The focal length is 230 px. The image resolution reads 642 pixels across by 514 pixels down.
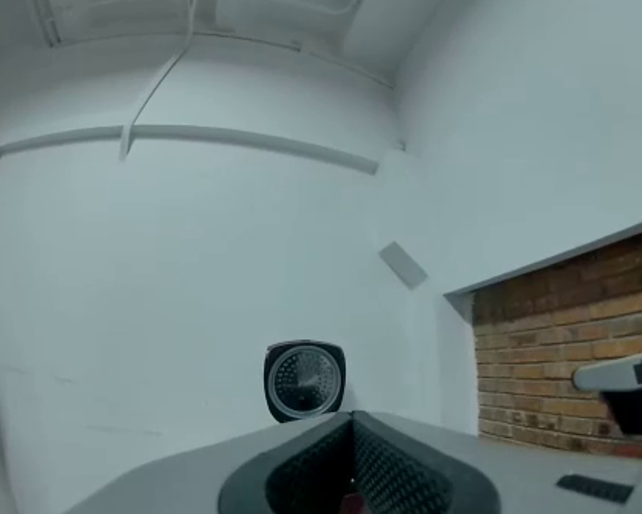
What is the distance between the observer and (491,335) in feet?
2.425

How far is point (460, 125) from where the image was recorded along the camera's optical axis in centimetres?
88.4

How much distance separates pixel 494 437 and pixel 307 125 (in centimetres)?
164.2

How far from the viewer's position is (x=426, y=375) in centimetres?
80.2

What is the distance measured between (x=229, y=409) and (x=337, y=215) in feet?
2.935

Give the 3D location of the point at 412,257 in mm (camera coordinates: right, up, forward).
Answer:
(372, 8, 907)

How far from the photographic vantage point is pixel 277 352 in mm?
641

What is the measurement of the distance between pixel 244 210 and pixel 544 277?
1143mm

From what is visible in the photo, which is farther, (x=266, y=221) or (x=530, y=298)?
(x=266, y=221)

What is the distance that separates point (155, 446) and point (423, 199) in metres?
1.453

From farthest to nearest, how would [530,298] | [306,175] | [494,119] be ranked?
[306,175]
[494,119]
[530,298]

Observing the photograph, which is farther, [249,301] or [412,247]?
[412,247]

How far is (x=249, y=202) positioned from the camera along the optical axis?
3.179ft

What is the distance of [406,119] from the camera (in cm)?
131.9

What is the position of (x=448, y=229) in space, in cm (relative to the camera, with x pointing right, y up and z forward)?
(52.3, 13.2, 89.1)

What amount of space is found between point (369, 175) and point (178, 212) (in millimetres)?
919

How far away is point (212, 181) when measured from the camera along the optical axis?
3.157ft

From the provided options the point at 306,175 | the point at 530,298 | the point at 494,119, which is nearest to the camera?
the point at 530,298

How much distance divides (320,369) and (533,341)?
749 mm

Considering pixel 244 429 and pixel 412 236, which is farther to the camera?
pixel 412 236

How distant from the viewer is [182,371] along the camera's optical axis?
669 mm

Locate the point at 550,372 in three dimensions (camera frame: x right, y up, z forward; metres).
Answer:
(0.740, -0.341, 0.474)

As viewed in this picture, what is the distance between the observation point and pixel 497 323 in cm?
72.6
